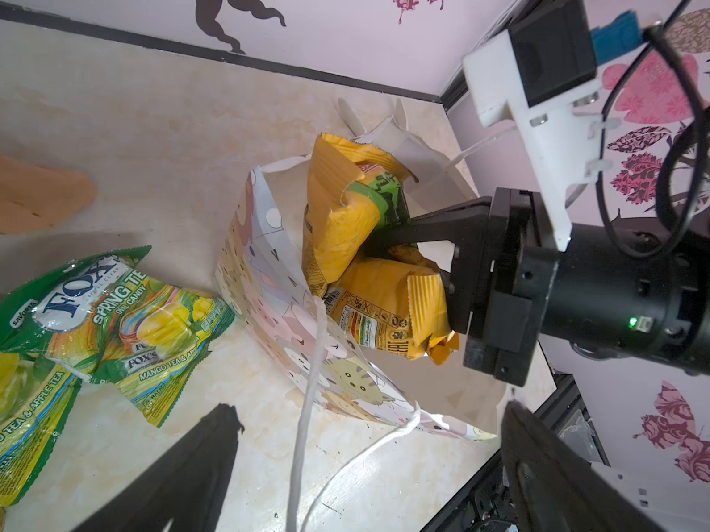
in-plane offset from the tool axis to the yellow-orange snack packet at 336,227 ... left: 0.012 m, then up: 0.034 m
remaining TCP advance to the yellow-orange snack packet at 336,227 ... 0.070 m
